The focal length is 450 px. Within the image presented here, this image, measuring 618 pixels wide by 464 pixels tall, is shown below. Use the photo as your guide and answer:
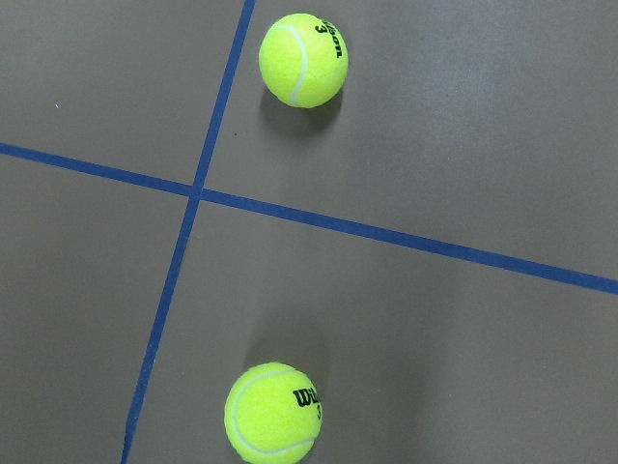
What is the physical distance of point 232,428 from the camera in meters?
0.30

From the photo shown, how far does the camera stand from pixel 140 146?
0.40 metres

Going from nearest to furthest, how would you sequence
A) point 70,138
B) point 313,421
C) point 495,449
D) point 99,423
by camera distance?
point 313,421 < point 495,449 < point 99,423 < point 70,138

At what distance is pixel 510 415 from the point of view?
0.33 meters

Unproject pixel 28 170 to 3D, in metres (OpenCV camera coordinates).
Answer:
(-0.264, -0.056, 0.418)

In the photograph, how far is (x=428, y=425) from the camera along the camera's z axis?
0.34m

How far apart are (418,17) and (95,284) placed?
36.1 centimetres

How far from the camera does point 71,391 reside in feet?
1.26

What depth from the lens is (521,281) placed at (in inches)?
13.20

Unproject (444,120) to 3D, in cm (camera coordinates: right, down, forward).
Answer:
(10.9, -8.9, 35.9)

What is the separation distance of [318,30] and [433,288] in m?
0.21

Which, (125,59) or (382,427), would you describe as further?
(125,59)

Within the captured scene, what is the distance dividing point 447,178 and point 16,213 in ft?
1.27

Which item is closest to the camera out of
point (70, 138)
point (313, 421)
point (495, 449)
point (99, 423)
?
point (313, 421)

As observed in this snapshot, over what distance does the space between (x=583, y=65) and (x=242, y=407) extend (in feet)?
1.18

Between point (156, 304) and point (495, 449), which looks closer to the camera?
point (495, 449)

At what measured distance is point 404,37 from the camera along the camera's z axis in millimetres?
373

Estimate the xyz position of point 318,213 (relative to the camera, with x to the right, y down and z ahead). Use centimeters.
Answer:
(0.7, -1.4, 36.7)

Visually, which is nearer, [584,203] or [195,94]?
[584,203]

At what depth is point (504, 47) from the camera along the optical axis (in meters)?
0.36

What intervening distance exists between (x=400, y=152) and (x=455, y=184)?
50mm

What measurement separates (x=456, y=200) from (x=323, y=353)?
16.0 cm

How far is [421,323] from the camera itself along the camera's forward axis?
344 mm
